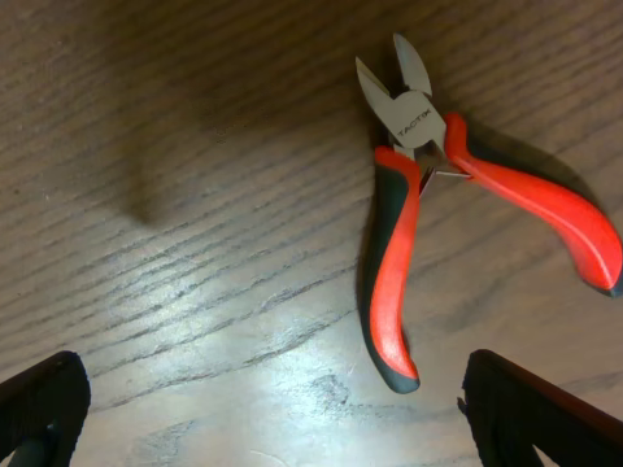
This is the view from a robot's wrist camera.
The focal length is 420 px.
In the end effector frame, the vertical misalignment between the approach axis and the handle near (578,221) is one inch up.
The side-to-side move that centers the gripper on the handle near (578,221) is four inches right.
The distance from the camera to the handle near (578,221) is five inches.
